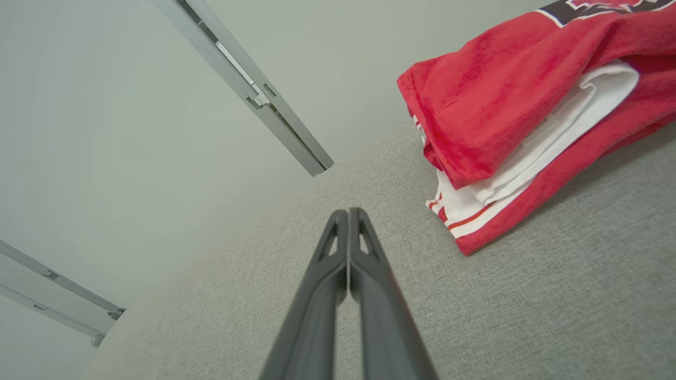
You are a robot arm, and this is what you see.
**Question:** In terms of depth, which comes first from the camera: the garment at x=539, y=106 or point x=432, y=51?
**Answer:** The garment at x=539, y=106.

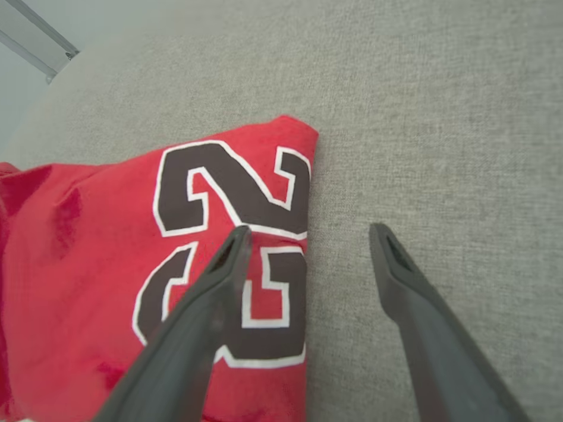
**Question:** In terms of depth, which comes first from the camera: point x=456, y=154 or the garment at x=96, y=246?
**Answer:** Point x=456, y=154.

